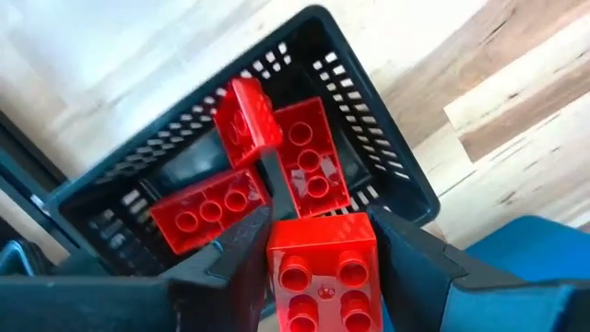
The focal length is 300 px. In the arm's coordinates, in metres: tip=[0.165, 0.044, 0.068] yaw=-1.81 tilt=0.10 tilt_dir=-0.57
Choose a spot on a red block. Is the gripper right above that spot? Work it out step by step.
Red block: at (324, 276)
Where the gripper would land: (324, 220)
Offset right in the image ~ -0.003 m
Offset up in the image ~ -0.005 m
Image right, in the arm's axes = (cos(yaw), sin(yaw)) = (cos(-1.81), sin(-1.81)) = (-0.237, -0.972)
Image up, in the arm's axes = (-sin(yaw), cos(yaw)) = (0.972, -0.237)
Move = offset right * image right + offset up * image up = -0.003 * (-0.237, -0.972) + (-0.005) * (0.972, -0.237) = (-0.004, 0.004) m
New position = tip + move = (0.165, 0.044) + (-0.004, 0.004) = (0.161, 0.048) m
Distance to move = sqrt((-0.004)**2 + 0.004**2) = 0.006 m
Lined up (within 0.02 m)? 0.006 < 0.02, so yes
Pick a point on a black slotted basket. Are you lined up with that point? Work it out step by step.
Black slotted basket: at (370, 92)
Where the gripper would land: (324, 220)
Offset right in the image ~ 0.022 m
Offset up in the image ~ 0.045 m
Image right, in the arm's axes = (cos(yaw), sin(yaw)) = (cos(-1.81), sin(-1.81)) = (-0.237, -0.972)
Image up, in the arm's axes = (-sin(yaw), cos(yaw)) = (0.972, -0.237)
Move = offset right * image right + offset up * image up = 0.022 * (-0.237, -0.972) + 0.045 * (0.972, -0.237) = (0.039, -0.032) m
New position = tip + move = (0.165, 0.044) + (0.039, -0.032) = (0.204, 0.012) m
Distance to move = sqrt(0.039**2 + (-0.032)**2) = 0.050 m
Lined up (within 0.02 m)? 0.050 >= 0.02, so no
